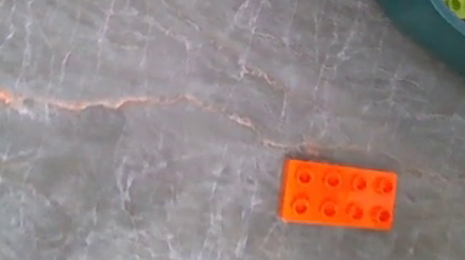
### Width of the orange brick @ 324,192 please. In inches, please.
1.2

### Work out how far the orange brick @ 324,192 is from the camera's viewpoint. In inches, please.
11.8

